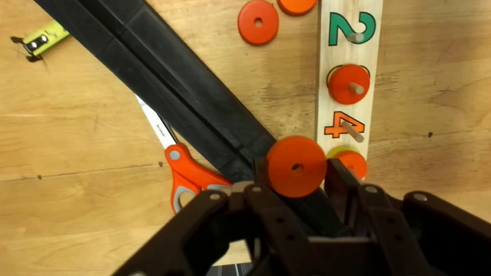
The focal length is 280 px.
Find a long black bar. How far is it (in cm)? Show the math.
Position in the image: (184, 76)
Opposite edges: (138, 95), (185, 44)
Apparent size = sqrt((185 - 138)**2 + (95 - 44)**2) = 69 px
Actual size ~ 6.5 cm
Depth = focal length * actual size / apparent size = 280 * 6.5 / 69 = 26.4 cm
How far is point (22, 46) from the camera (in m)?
0.259
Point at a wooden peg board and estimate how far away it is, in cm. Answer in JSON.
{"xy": [343, 51], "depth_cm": 25.7}
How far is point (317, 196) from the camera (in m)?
0.278
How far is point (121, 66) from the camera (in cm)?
24.7
